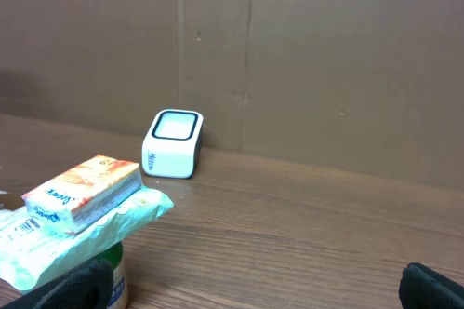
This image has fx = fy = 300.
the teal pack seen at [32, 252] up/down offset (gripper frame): 7 centimeters down.
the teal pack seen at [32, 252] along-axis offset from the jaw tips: 9 centimeters.
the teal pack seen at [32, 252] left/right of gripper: Left.
